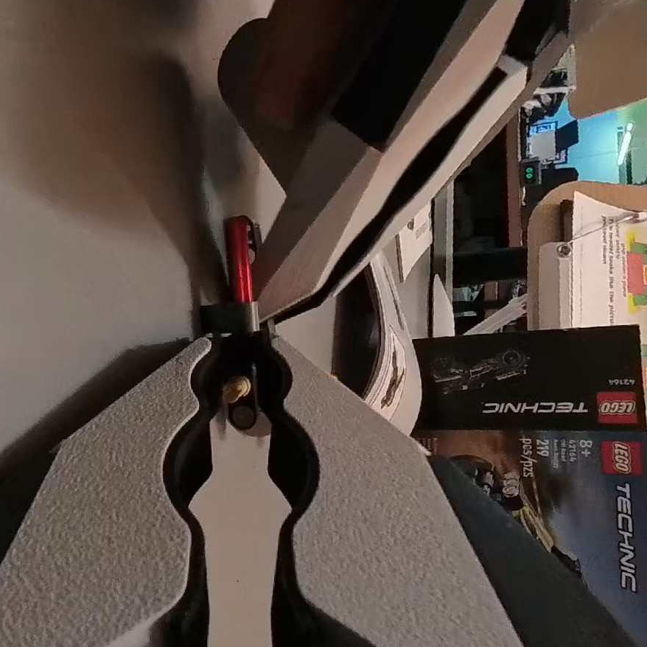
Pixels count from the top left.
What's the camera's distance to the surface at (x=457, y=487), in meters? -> 0.089 m
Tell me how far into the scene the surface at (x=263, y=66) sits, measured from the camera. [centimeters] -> 15.0 cm
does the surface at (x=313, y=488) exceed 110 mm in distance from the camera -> no
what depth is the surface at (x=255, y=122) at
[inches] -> 6.3 in
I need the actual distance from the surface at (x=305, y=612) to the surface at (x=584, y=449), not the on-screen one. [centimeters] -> 34.5 cm
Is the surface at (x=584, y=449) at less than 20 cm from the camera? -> no
